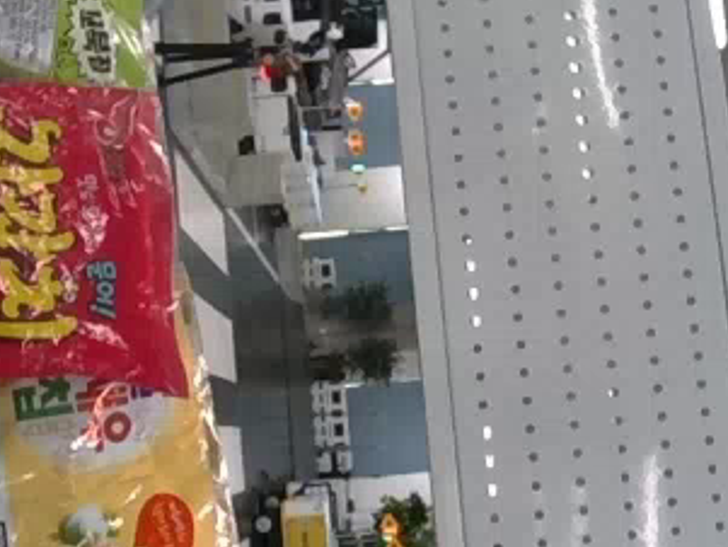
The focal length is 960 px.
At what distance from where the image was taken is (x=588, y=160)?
55.4 centimetres

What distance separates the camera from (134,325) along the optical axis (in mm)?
477

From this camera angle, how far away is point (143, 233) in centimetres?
49.6

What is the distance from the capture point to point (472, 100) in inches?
22.21

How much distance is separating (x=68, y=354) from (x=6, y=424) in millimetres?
52

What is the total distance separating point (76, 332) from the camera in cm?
46.0

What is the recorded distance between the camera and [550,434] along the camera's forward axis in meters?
0.527

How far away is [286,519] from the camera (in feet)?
23.520

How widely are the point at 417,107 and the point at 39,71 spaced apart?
216 mm

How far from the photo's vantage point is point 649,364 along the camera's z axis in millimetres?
533

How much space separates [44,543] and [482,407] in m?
0.244

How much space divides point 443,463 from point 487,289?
102 mm

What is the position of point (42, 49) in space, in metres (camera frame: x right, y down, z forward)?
(-0.182, -0.126, 0.550)

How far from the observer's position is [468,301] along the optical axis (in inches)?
21.39

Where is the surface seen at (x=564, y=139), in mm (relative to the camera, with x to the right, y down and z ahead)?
(115, -77, 557)

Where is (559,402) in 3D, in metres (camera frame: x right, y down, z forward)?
(0.110, 0.073, 0.531)

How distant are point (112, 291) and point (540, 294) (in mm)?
235

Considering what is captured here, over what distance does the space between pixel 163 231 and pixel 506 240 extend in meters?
0.192
